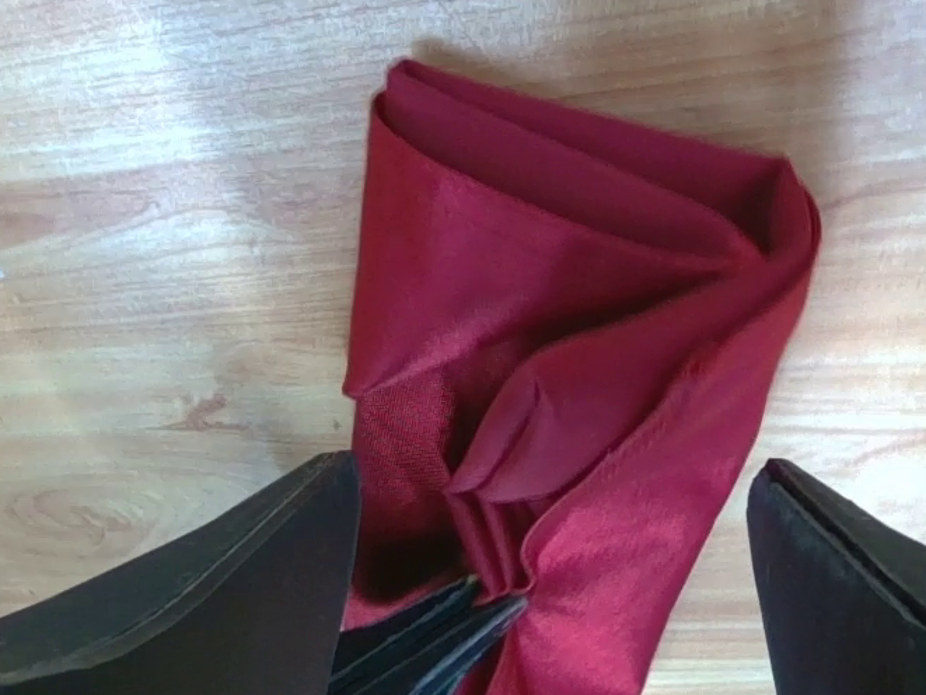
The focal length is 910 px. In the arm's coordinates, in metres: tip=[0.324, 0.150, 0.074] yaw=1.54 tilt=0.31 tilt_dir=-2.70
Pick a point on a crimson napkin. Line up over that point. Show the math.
Crimson napkin: at (591, 247)
Where the gripper would land: (582, 323)
Offset right in the picture ≈ 0.002 m
Offset up in the picture ≈ 0.016 m
Picture right, in the arm's axes = (cos(yaw), sin(yaw)) = (cos(1.54), sin(1.54)) = (0.031, 1.000)
Picture up, in the arm's axes = (-sin(yaw), cos(yaw)) = (-1.000, 0.031)
Move = offset right × picture right + offset up × picture up = 0.002 × (0.031, 1.000) + 0.016 × (-1.000, 0.031) = (-0.016, 0.002) m
Goal = tip + move = (0.324, 0.150) + (-0.016, 0.002) = (0.308, 0.152) m
Length of the move = √((-0.016)² + 0.002²) = 0.016 m
Lined up already (within 0.02 m)? 0.016 < 0.02, so yes
